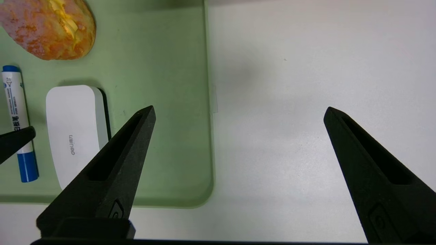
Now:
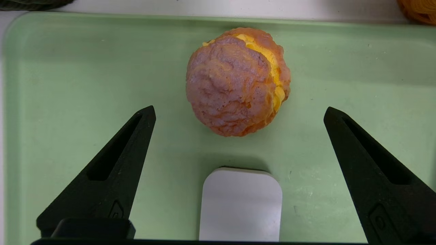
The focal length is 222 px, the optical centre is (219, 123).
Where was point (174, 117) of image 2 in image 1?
[32, 59]
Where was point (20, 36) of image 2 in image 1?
out of view
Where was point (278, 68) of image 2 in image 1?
[63, 5]
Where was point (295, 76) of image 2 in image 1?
[104, 14]
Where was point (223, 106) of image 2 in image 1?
[16, 31]
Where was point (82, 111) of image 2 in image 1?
out of view
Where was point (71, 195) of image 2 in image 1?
on the gripper
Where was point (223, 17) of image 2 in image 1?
out of view
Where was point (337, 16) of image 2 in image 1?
out of view
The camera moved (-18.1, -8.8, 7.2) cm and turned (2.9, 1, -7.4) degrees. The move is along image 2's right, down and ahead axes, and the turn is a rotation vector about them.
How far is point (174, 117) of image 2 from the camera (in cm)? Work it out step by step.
Same point in image 1: (32, 59)
Lens distortion: small
Without the rotation = (32, 59) rotated by (-2.9, -1, 7.4) degrees = (37, 47)
Parallax in x = 37 - 174 = -137 px
Pixels from centre = 37 - 219 = -182 px
Depth = (focal length × move right - pixels from centre × move ahead) / parallax = (222 × (-18.1) - (-182) × 7.2) / (-137) = (-4018.2 - (-1310.4)) / (-137) = -2707.8 / (-137) = 19.8 cm
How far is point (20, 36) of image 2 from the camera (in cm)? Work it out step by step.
Same point in image 1: out of view, so can't triangulate
Depth by eye ≈ 20.2 cm
